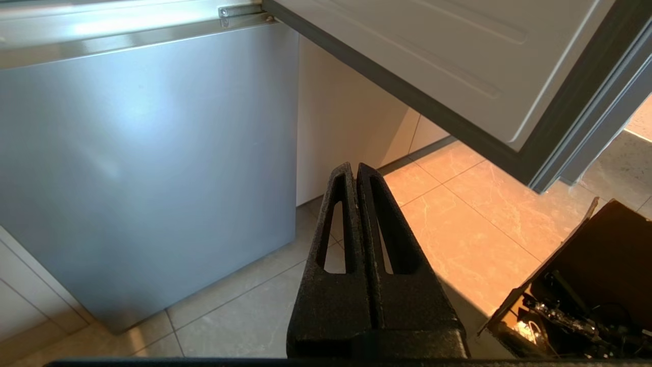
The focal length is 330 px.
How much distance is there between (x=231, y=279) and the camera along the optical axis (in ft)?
3.568

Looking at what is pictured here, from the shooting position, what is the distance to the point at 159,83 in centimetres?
57.9

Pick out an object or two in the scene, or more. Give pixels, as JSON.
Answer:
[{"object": "open dark box", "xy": [596, 290]}]

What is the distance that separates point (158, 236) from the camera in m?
0.789

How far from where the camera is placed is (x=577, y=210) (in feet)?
4.616

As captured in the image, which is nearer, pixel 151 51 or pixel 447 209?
pixel 151 51

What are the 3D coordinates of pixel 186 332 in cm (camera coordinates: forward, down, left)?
(96.2, 43.9, 41.7)

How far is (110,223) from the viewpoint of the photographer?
69.1 cm

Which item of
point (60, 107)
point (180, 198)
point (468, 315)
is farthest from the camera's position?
point (468, 315)

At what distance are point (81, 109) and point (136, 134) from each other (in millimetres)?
94

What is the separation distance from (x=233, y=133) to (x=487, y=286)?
3.245 ft

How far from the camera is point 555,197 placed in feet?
4.763

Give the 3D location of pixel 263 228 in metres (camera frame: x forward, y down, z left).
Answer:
(1.020, 0.136, 0.198)

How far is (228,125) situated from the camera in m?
0.717

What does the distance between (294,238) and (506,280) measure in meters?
0.768

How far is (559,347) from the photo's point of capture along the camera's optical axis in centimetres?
94.7

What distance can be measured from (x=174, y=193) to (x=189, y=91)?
245 mm

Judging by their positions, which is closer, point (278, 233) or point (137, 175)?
point (137, 175)
